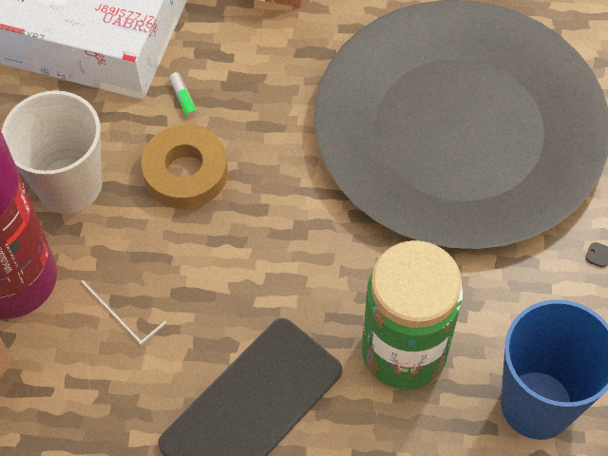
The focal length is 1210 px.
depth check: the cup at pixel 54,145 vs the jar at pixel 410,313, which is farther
cup
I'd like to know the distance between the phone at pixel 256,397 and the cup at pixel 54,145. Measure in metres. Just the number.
0.279
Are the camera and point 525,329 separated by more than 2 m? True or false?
false
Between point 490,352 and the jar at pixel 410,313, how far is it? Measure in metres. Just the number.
0.153
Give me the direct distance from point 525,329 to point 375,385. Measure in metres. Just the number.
0.134
